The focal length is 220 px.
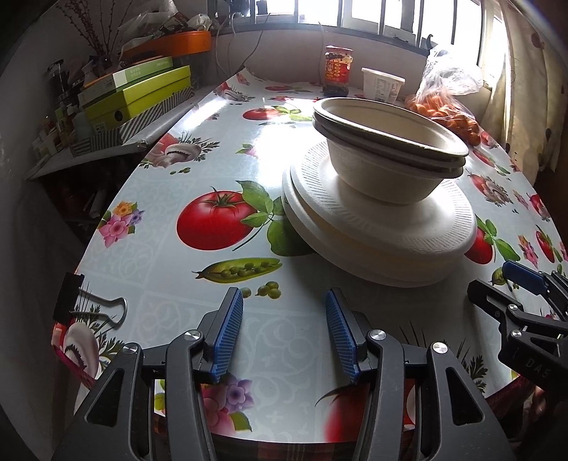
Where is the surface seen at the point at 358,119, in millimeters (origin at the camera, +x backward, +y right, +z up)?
(-176, 72, 113)

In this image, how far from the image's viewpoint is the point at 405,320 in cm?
11.6

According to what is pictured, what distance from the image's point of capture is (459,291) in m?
0.125

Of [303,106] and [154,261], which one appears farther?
[303,106]

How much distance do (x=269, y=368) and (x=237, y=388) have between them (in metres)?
0.021

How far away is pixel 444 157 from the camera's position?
98 millimetres

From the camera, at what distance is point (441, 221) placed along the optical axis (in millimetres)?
146

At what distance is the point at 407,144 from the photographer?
97 millimetres

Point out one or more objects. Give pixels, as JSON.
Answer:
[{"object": "binder clip", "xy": [89, 305]}]

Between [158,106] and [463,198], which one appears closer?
[463,198]

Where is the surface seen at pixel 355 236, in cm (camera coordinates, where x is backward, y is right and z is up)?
(-12.2, 4.3, 0.1)

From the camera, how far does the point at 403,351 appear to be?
0.066 metres

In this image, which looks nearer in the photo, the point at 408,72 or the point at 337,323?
the point at 337,323

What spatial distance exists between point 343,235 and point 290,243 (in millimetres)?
44

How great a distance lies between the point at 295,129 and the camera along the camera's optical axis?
28.5 cm

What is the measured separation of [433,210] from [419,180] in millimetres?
58

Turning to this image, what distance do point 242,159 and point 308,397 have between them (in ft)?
0.749

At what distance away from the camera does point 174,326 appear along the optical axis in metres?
0.115
